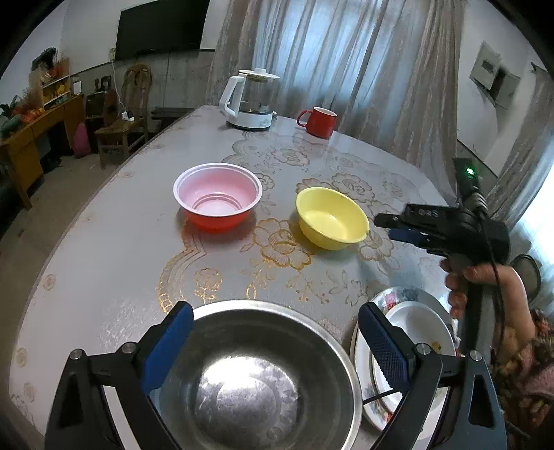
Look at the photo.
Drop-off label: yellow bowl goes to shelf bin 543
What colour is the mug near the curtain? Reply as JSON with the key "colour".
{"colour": "red"}
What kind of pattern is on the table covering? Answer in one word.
Floral
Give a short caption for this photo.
Bowls and a kettle on a floral tablecloth
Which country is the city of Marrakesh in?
Marrakesh is in Morocco.
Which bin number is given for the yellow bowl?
Bin 543
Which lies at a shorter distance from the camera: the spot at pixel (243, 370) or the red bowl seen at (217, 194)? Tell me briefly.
the spot at pixel (243, 370)
